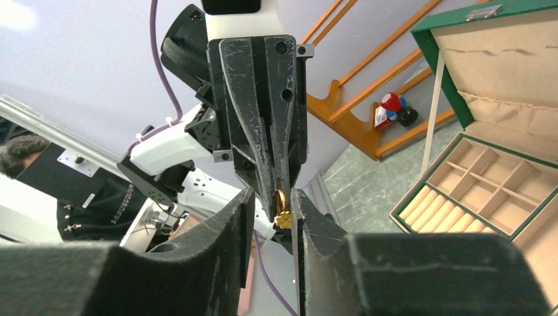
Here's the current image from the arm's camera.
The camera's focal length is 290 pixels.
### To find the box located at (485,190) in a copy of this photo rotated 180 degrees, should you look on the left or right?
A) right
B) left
B)

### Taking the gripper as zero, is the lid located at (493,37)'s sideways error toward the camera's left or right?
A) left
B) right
B)

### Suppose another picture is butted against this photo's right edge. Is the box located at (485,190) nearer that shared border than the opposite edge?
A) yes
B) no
A)

